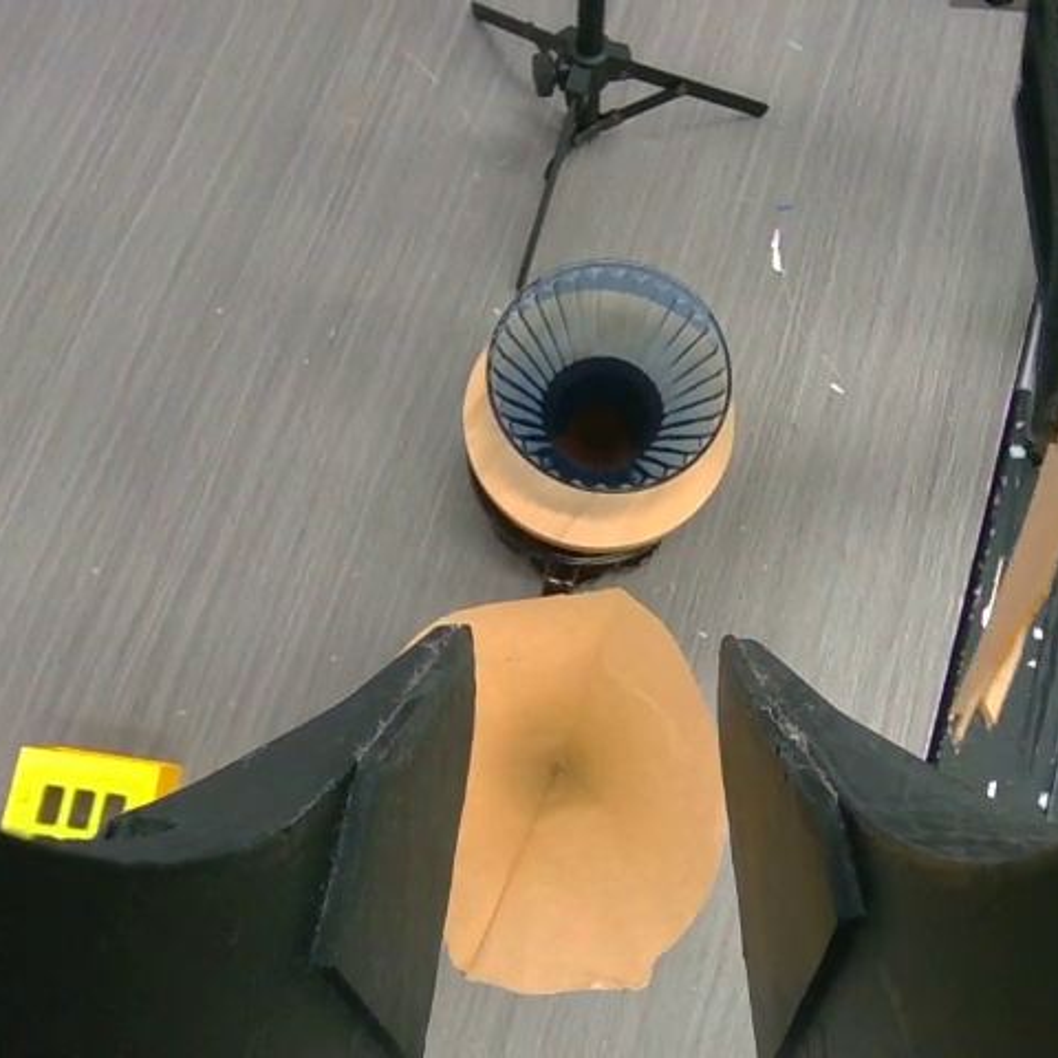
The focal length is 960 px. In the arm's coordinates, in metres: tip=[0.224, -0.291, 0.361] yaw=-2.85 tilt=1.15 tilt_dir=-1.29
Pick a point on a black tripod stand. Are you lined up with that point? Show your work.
Black tripod stand: at (578, 65)
Spot straight below the gripper: (585, 737)
Gap right in the image ~ -0.006 m
Gap up in the image ~ 0.346 m
Image right, in the arm's axes = (cos(yaw), sin(yaw)) = (cos(-2.85), sin(-2.85)) = (-0.958, -0.287)
Image up, in the arm's axes = (-sin(yaw), cos(yaw)) = (0.287, -0.958)
Move = gap right * image right + gap up * image up = -0.006 * (-0.958, -0.287) + 0.346 * (0.287, -0.958) = (0.105, -0.330) m
Goal = tip + move = (0.224, -0.291) + (0.105, -0.330) = (0.329, -0.621) m
Distance to move = sqrt(0.105**2 + (-0.330)**2) = 0.346 m
Lined up (within 0.02 m)? 0.346 >= 0.02, so no
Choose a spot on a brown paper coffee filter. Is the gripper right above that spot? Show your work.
Brown paper coffee filter: at (591, 827)
Spot straight below the gripper: (585, 737)
Gap right in the image ~ 0.002 m
Gap up in the image ~ -0.030 m
Image right, in the arm's axes = (cos(yaw), sin(yaw)) = (cos(-2.85), sin(-2.85)) = (-0.958, -0.287)
Image up, in the arm's axes = (-sin(yaw), cos(yaw)) = (0.287, -0.958)
Move = gap right * image right + gap up * image up = 0.002 * (-0.958, -0.287) + (-0.030) * (0.287, -0.958) = (-0.011, 0.028) m
Goal = tip + move = (0.224, -0.291) + (-0.011, 0.028) = (0.213, -0.263) m
Distance to move = sqrt((-0.011)**2 + 0.028**2) = 0.030 m
Lined up (within 0.02 m)? 0.030 >= 0.02, so no
